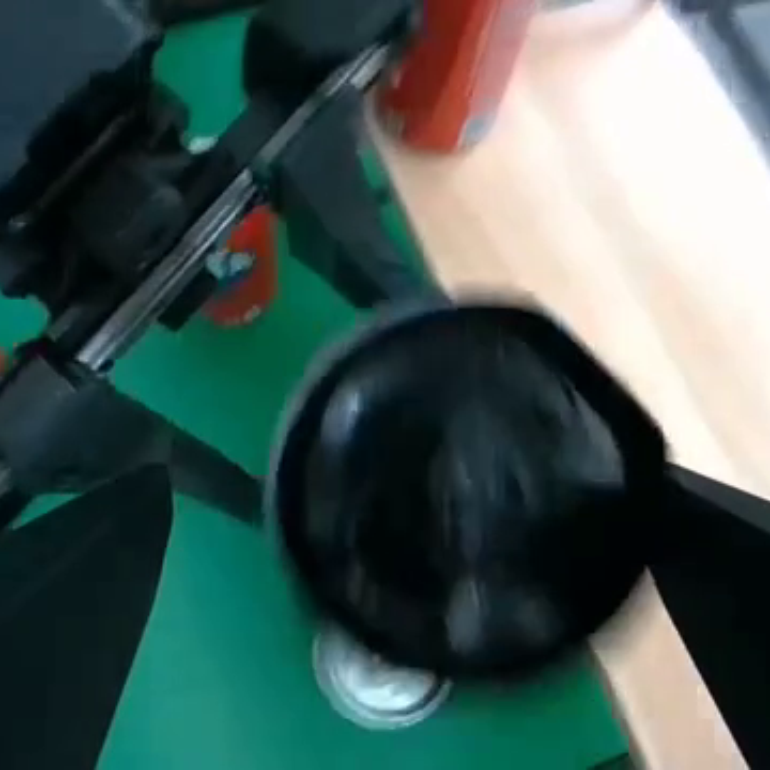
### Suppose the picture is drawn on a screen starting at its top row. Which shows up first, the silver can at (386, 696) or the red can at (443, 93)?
The red can.

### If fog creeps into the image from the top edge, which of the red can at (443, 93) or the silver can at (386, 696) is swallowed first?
The red can.

